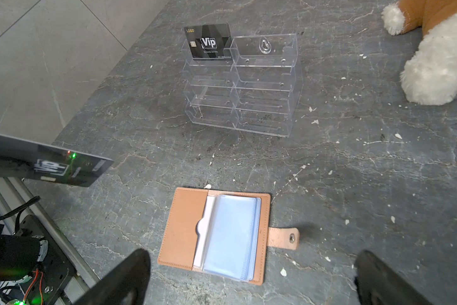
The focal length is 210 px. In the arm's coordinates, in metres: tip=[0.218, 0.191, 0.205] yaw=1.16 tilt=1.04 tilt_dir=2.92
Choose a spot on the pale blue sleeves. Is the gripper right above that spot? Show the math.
Pale blue sleeves: pixel (232, 234)
Spot straight below the gripper: (299, 268)
Offset right in the image: about -0.085 m
Offset up in the image: about 0.038 m
Image right, in the arm's axes = (cos(yaw), sin(yaw)) = (cos(1.16), sin(1.16)) = (0.399, 0.917)
Image up, in the arm's axes = (-sin(yaw), cos(yaw)) = (-0.917, 0.399)
Move = offset right * image right + offset up * image up = -0.085 * (0.399, 0.917) + 0.038 * (-0.917, 0.399) = (-0.069, -0.063) m
New position = tip + move = (0.218, 0.191) + (-0.069, -0.063) = (0.149, 0.128) m
Distance to move = sqrt((-0.069)^2 + (-0.063)^2) = 0.093 m
Lined up (within 0.02 m)? 0.093 >= 0.02, so no
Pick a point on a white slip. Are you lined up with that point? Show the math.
White slip: pixel (203, 234)
Spot straight below the gripper: (299, 268)
Offset right in the image: about -0.130 m
Offset up in the image: about 0.041 m
Image right, in the arm's axes = (cos(yaw), sin(yaw)) = (cos(1.16), sin(1.16)) = (0.399, 0.917)
Image up, in the arm's axes = (-sin(yaw), cos(yaw)) = (-0.917, 0.399)
Move = offset right * image right + offset up * image up = -0.130 * (0.399, 0.917) + 0.041 * (-0.917, 0.399) = (-0.089, -0.103) m
New position = tip + move = (0.218, 0.191) + (-0.089, -0.103) = (0.129, 0.088) m
Distance to move = sqrt((-0.089)^2 + (-0.103)^2) = 0.136 m
Lined up (within 0.02 m)? 0.136 >= 0.02, so no
